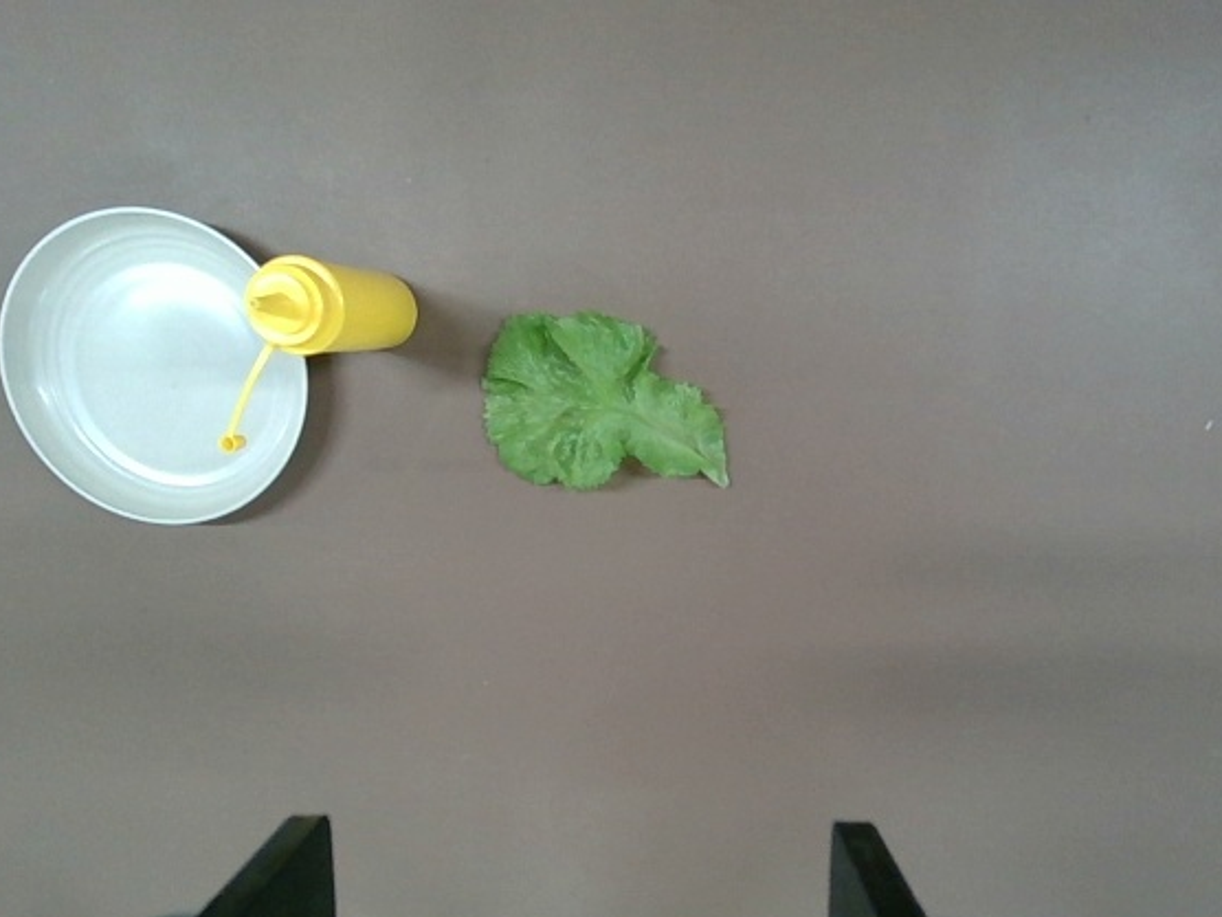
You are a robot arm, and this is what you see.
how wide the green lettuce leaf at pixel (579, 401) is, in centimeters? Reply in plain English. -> The true width of the green lettuce leaf at pixel (579, 401) is 14.0 cm.
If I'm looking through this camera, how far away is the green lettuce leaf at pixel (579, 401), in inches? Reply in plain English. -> The green lettuce leaf at pixel (579, 401) appears at a camera distance of 21.5 in.
